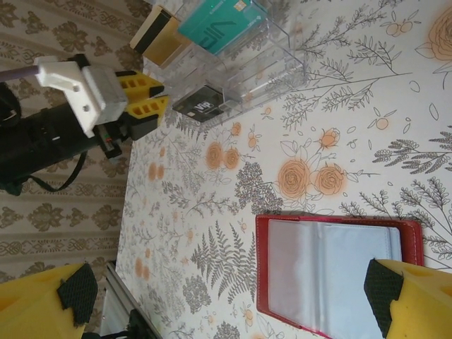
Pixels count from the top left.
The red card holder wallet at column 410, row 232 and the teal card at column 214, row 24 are 26.3 centimetres apart.
